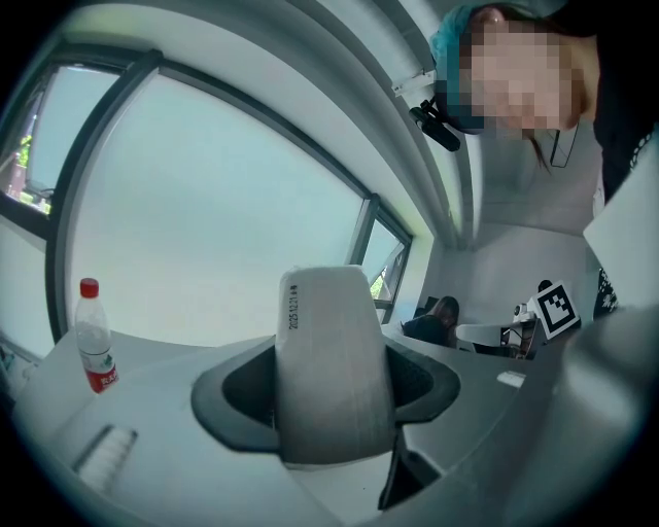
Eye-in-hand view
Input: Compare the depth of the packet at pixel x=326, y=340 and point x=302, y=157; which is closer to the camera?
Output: the packet at pixel x=326, y=340
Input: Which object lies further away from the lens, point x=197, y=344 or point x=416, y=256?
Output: point x=416, y=256
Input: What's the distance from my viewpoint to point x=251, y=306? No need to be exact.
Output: about 0.79 m
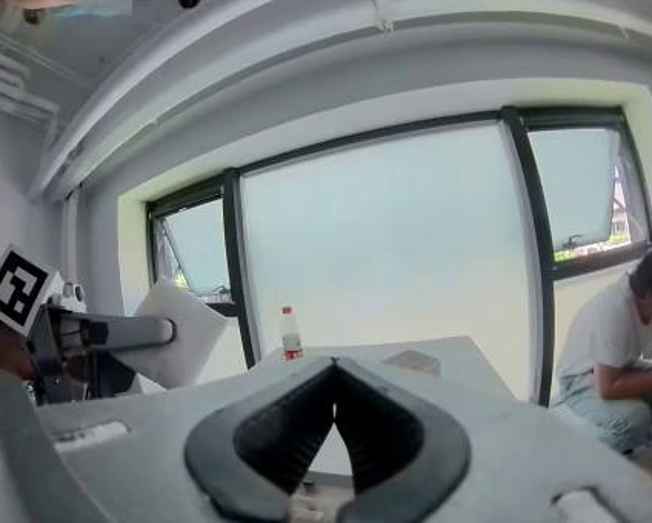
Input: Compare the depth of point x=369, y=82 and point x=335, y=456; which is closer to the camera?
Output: point x=335, y=456
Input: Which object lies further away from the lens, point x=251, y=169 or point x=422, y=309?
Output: point x=251, y=169
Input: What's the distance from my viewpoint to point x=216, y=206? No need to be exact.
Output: about 1.57 m
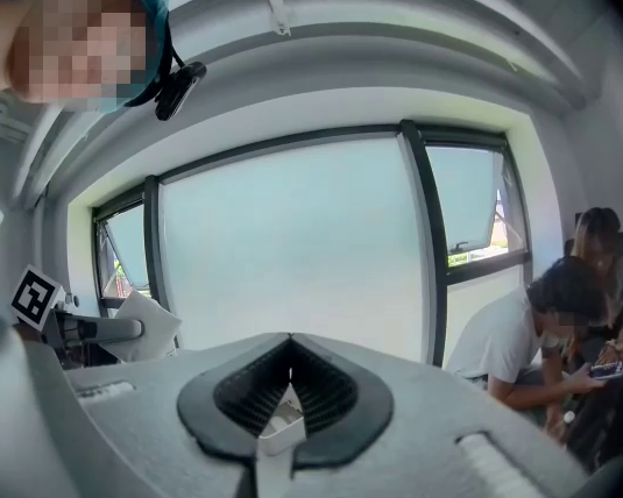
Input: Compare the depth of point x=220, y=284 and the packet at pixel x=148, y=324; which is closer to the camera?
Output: the packet at pixel x=148, y=324
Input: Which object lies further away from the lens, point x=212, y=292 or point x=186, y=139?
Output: point x=212, y=292
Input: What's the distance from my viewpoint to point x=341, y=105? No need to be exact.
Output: about 0.69 m
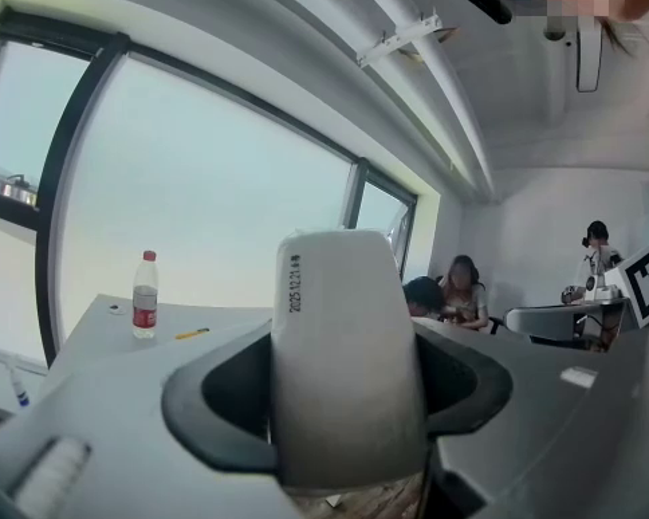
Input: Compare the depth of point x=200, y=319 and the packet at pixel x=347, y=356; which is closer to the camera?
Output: the packet at pixel x=347, y=356
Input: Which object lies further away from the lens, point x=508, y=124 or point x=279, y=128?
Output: point x=508, y=124
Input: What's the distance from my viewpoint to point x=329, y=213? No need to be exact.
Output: about 1.46 m
